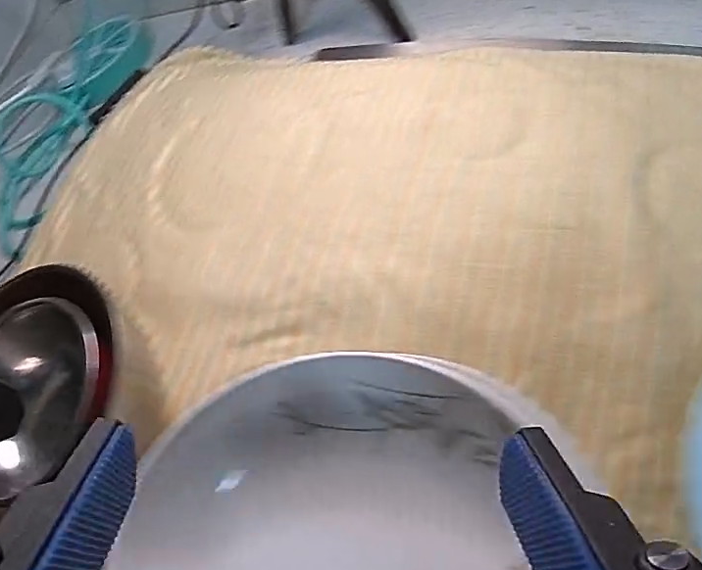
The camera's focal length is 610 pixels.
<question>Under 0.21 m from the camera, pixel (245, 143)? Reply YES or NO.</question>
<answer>NO</answer>
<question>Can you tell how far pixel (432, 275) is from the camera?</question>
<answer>Depth: 0.285 m.</answer>
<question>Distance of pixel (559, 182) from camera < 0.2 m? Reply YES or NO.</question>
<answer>NO</answer>
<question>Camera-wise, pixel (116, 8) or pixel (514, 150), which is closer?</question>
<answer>The nearer one is pixel (514, 150).</answer>
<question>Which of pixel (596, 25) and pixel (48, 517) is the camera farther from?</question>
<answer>Pixel (596, 25) is the farther one.</answer>
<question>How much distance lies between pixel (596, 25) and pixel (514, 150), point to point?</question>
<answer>Approximately 0.160 m.</answer>
